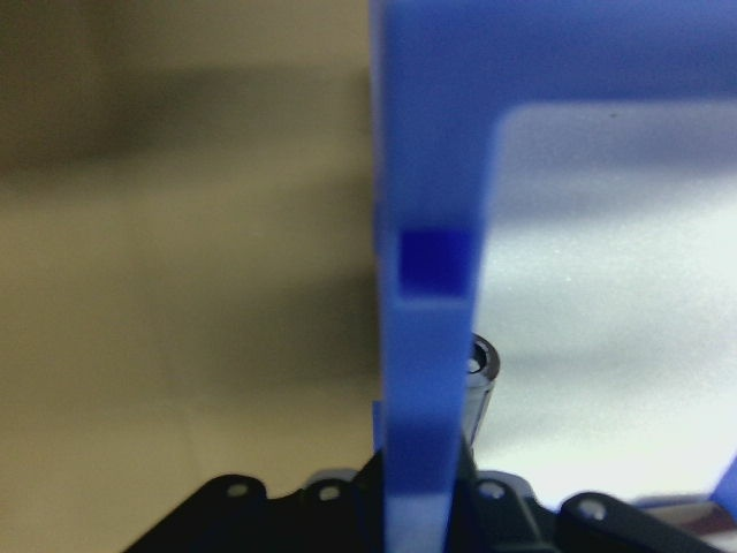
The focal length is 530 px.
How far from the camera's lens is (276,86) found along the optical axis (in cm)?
23.9

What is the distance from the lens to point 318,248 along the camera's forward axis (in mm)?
275

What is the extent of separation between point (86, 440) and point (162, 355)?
74 millimetres

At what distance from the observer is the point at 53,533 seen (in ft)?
1.086

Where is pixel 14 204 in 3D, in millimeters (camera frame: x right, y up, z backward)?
(-165, 33, -244)

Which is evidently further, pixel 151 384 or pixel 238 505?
pixel 151 384

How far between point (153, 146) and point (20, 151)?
5.7 centimetres

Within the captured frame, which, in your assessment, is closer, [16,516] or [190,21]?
[190,21]

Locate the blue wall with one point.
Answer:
(426,345)

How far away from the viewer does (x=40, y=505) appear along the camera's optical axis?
1.050 feet

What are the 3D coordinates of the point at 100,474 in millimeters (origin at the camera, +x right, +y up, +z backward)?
(-162, -117, -316)

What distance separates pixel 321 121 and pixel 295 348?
0.124 metres

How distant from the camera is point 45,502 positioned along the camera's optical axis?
32.0cm

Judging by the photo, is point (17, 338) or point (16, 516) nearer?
point (17, 338)

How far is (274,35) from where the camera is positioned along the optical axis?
9.03 inches

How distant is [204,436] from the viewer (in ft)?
1.029

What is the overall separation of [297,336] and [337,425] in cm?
6.8

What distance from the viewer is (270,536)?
0.102 meters
